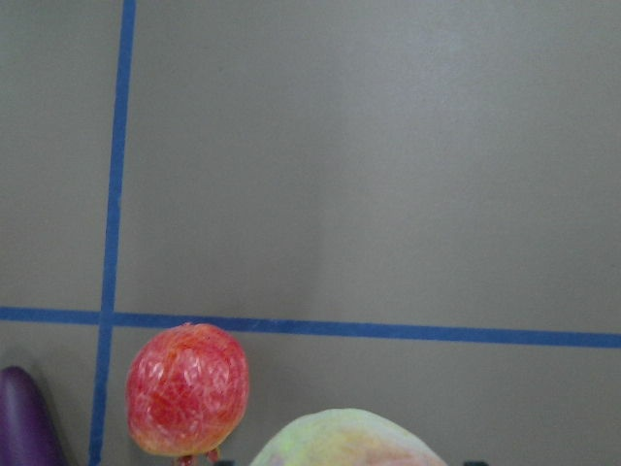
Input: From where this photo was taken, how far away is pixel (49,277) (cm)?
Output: Roughly 33.2 centimetres.
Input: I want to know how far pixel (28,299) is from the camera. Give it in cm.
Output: I'd estimate 33.1 centimetres.
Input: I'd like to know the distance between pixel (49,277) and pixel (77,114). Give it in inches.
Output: Roughly 4.9 inches.
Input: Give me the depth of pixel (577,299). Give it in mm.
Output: The depth is 318 millimetres.
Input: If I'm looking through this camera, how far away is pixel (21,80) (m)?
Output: 0.345 metres or so.
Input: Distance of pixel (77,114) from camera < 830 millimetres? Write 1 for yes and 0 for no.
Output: 1
